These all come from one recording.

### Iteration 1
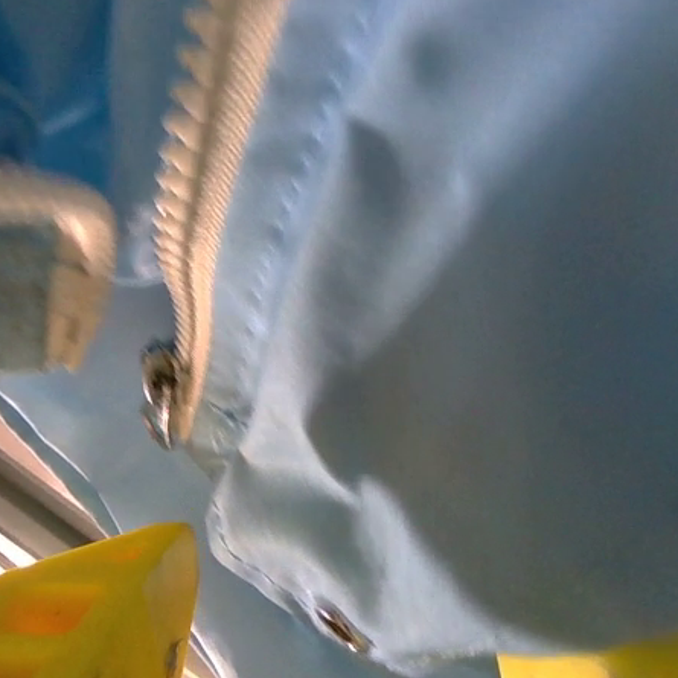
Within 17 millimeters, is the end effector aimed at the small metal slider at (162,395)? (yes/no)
No.

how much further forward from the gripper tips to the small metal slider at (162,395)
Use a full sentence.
Only counting the approach direction, the small metal slider at (162,395) is forward of the fingertip plane by 35 millimeters.


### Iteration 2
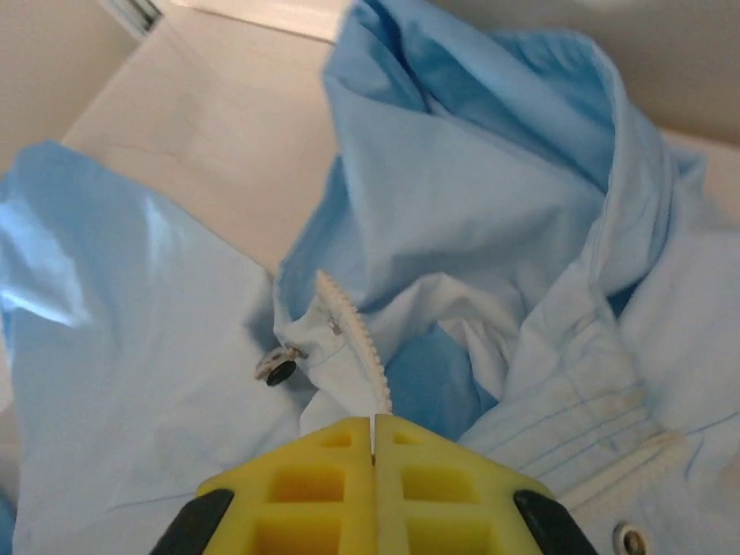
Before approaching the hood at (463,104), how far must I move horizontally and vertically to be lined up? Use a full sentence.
The sideways and vertical offset from the gripper's axis to the hood at (463,104) is 49 millimeters right and 45 millimeters up.

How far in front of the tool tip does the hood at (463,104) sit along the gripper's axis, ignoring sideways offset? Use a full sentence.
Counting only the direction the gripper points, the hood at (463,104) is ahead of the jaw tips by 197 millimeters.

